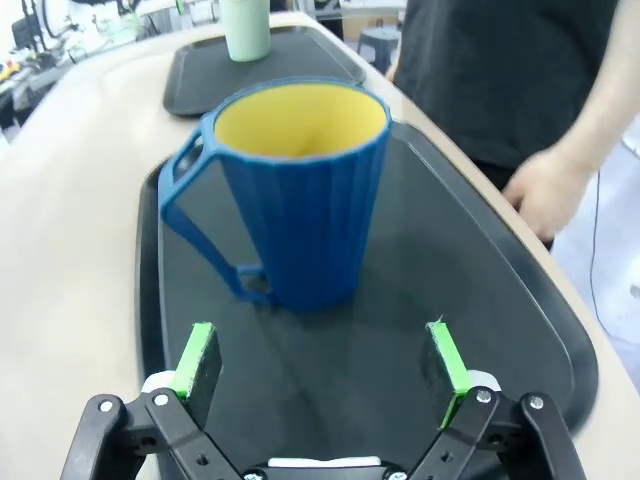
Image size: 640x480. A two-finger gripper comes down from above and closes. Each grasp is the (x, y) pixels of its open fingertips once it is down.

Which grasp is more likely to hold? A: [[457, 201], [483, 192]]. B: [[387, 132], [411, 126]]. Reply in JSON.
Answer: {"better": "A", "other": "off_balance"}

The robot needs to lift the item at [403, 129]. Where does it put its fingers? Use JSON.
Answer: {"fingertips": [[450, 198], [484, 188]]}

